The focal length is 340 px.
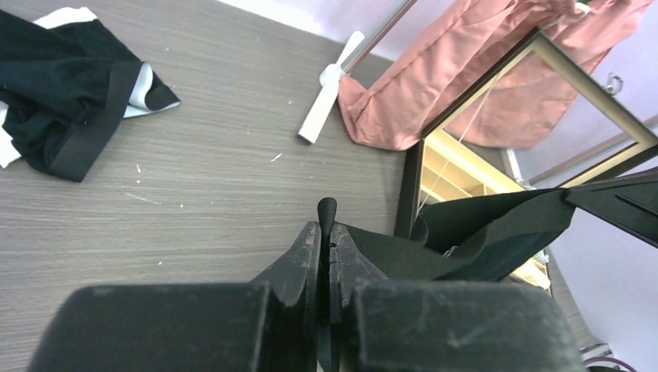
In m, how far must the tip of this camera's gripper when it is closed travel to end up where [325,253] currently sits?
0.038

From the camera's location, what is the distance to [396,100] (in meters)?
0.509

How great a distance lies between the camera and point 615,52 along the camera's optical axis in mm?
745

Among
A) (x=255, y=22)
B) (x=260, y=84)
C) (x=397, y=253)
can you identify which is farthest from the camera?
(x=255, y=22)

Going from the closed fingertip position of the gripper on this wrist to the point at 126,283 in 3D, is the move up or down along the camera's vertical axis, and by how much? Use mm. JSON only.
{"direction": "down", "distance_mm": 79}

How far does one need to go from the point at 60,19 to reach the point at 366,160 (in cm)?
47.5

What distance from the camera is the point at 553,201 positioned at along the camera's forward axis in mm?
293

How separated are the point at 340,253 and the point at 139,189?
0.361 meters

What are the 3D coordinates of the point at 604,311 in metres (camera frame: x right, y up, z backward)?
(0.607, -0.270, -0.728)

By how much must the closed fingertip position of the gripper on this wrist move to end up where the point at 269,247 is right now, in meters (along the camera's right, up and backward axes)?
(-0.074, -0.059, -0.285)

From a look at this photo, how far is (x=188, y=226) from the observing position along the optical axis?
39.5cm

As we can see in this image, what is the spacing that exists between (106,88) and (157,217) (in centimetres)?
16.1

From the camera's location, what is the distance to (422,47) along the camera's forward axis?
1.462ft

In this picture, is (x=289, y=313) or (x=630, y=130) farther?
(x=630, y=130)

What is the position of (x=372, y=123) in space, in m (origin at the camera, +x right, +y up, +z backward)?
(0.073, 0.108, -0.562)

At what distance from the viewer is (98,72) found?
385 mm

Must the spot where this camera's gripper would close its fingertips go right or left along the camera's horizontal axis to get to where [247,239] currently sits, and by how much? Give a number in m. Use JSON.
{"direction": "left", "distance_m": 0.101}

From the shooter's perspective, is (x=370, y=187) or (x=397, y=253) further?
(x=370, y=187)

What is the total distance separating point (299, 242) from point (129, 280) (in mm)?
307

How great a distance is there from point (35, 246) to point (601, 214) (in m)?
0.516

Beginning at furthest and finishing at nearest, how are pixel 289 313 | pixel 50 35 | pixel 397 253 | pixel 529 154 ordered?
1. pixel 529 154
2. pixel 50 35
3. pixel 397 253
4. pixel 289 313

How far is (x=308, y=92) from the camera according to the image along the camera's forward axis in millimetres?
611

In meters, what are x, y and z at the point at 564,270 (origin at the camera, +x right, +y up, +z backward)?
(0.567, -0.197, -0.798)

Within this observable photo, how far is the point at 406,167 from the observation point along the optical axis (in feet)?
2.095

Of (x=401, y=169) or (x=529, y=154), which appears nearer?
(x=401, y=169)

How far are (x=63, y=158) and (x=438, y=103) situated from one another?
54.4 cm

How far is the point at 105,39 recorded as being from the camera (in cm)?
44.0
